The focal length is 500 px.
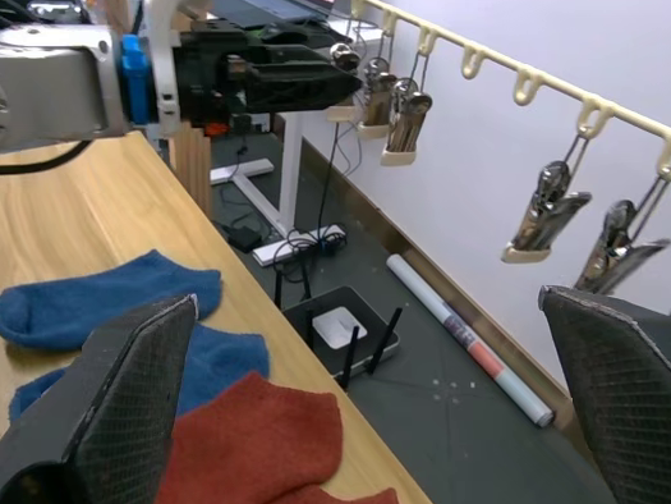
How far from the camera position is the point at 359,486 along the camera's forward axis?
1.038 feet

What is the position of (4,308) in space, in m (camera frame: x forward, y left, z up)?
(0.379, 0.257, -0.044)

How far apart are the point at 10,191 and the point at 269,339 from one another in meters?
0.34

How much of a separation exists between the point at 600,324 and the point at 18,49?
11.41 inches

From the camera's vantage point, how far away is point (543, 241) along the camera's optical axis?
27.9 centimetres

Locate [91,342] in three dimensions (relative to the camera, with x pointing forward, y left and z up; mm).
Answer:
(77, 38, -14)

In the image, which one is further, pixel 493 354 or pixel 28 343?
pixel 493 354

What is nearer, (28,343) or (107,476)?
(107,476)

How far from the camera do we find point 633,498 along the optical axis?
0.08 m

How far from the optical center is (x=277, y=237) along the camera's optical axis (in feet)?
4.85

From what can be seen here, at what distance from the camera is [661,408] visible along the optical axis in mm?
69

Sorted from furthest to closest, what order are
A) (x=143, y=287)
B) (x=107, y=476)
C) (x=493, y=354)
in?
(x=493, y=354) → (x=143, y=287) → (x=107, y=476)

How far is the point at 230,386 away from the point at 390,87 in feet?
0.77

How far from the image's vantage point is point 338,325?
3.969 ft

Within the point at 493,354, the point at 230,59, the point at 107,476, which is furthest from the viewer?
the point at 493,354

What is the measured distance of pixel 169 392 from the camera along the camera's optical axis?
8.9cm

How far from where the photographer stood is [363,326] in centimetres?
122.0

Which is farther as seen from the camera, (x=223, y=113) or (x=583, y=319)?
(x=223, y=113)

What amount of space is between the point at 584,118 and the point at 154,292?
13.73 inches

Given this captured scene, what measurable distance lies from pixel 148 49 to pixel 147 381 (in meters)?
0.25

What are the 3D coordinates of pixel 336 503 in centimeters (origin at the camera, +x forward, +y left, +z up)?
(30.8, -0.1, -15.6)

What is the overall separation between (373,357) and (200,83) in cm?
91.9

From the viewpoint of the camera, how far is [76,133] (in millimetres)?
286
